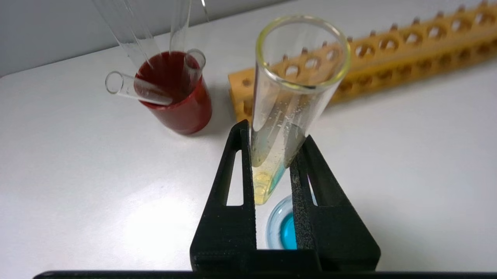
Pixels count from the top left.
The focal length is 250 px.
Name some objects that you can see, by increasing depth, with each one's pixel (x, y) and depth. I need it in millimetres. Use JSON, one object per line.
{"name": "wooden test tube rack", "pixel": [397, 56], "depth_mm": 284}
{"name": "red plastic cup", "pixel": [187, 114], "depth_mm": 305}

